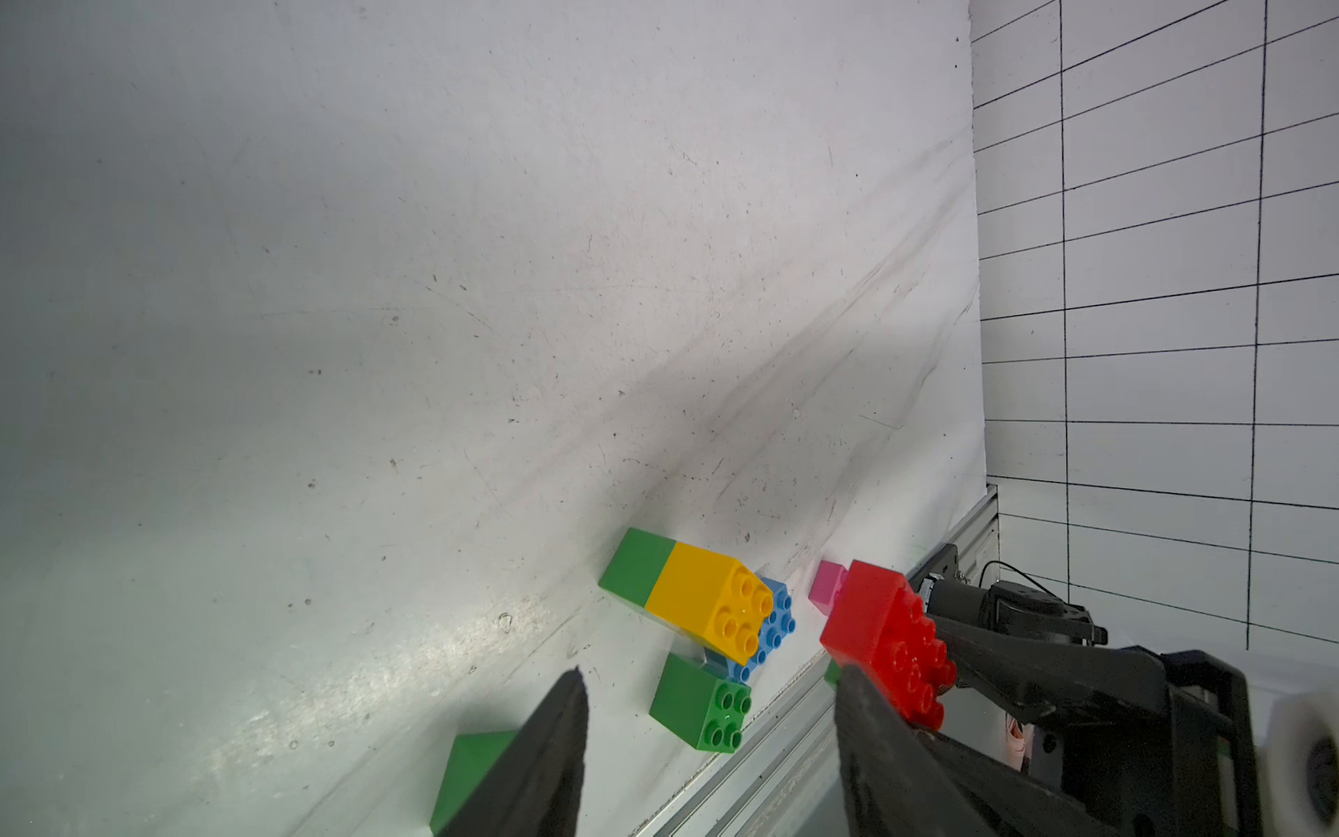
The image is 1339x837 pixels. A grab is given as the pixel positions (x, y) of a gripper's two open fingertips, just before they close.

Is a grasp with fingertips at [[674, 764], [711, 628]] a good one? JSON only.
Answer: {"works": true}

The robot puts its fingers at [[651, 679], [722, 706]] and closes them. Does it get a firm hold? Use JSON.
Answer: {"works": true}

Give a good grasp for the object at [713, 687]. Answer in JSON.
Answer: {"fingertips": [[650, 780], [718, 617]]}

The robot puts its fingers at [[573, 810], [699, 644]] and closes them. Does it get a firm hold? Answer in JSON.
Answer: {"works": false, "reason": "finger_hits_object"}

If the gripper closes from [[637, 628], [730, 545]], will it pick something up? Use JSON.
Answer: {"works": true}

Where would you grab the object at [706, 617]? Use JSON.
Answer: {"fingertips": [[686, 665], [704, 522]]}

